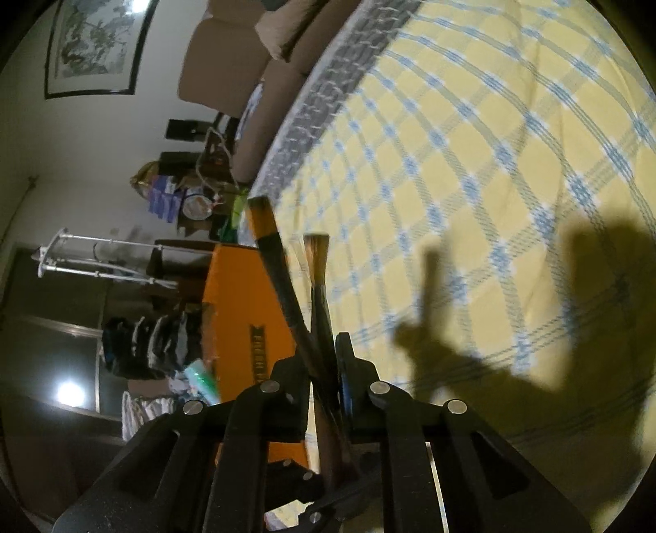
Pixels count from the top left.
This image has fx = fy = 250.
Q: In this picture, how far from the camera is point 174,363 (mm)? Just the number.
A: 984
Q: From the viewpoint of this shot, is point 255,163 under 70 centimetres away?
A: no
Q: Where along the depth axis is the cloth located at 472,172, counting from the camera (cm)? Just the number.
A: 12
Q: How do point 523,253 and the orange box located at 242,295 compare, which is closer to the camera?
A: point 523,253
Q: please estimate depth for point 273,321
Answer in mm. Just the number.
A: 281
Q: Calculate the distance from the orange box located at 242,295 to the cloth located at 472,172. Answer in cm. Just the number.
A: 25
